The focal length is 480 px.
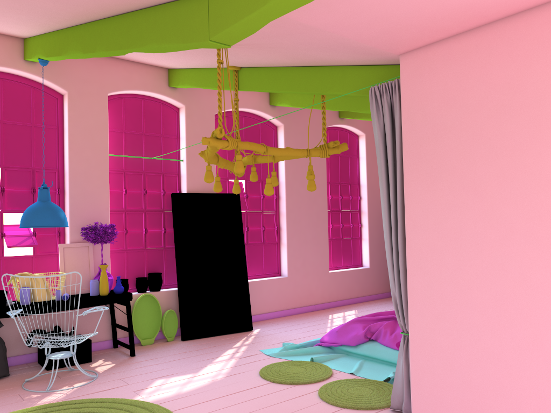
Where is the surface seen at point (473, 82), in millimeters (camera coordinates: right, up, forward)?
(1337, 877, 3217)

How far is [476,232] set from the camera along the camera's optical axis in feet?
10.5

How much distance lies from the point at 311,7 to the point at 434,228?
5.71 ft

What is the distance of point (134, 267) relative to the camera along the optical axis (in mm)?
7161

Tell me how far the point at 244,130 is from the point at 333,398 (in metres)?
5.34

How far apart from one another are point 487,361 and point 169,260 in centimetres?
535

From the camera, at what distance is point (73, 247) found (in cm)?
636

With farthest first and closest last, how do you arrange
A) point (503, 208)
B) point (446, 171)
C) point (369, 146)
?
point (369, 146) > point (446, 171) > point (503, 208)

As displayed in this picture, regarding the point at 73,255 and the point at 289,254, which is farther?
the point at 289,254

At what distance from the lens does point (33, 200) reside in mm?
6302

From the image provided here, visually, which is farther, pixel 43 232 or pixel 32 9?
pixel 43 232

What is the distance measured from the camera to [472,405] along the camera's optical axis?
10.6 feet

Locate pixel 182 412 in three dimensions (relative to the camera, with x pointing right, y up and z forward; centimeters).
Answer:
(-83, -179, 424)

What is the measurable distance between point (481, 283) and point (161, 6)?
278 centimetres

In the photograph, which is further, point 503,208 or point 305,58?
point 305,58

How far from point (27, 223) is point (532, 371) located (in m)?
5.07

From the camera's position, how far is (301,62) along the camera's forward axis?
15.6 ft

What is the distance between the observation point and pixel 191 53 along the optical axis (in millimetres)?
5262

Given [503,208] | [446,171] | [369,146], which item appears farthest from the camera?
[369,146]

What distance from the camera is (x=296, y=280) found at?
8.91 metres

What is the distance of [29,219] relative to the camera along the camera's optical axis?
5.37 metres

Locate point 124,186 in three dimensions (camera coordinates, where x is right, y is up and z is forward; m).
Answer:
(-2.25, 0.37, 7.10)

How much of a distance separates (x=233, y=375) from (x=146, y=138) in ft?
12.9
